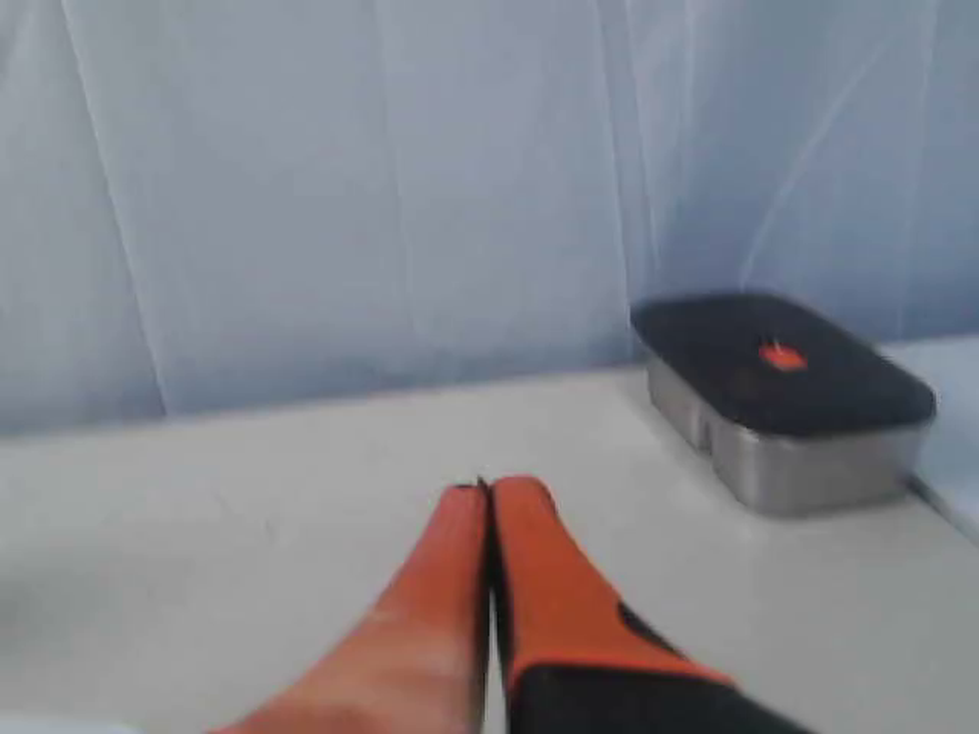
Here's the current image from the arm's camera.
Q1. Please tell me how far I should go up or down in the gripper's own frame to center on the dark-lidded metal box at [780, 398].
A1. down by 143 millimetres

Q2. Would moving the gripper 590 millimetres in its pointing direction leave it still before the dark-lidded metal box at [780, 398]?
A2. no

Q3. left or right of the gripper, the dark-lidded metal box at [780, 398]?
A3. right

